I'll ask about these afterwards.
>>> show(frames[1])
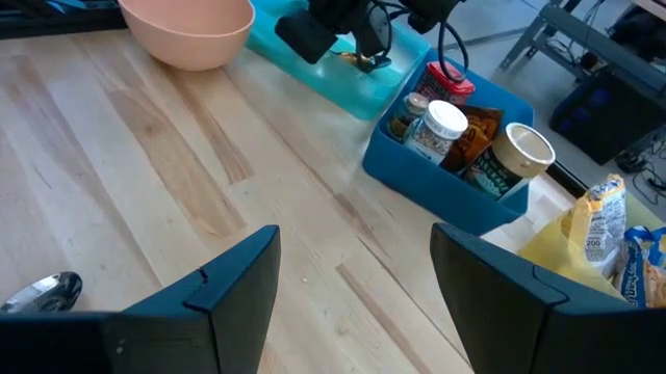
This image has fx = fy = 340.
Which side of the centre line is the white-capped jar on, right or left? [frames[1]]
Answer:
right
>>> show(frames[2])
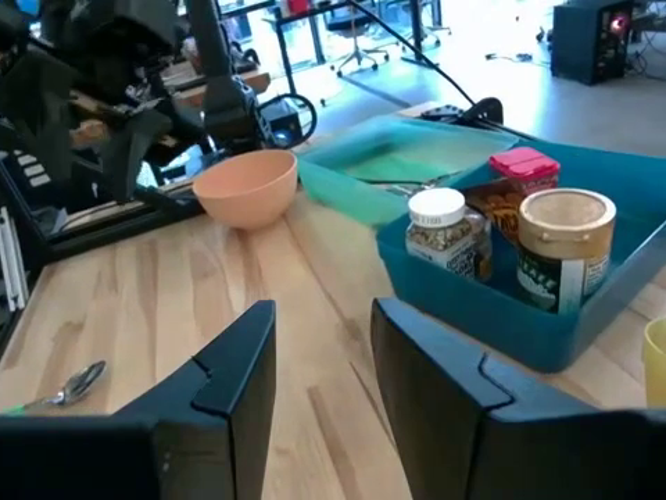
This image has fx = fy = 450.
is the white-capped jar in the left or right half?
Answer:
right
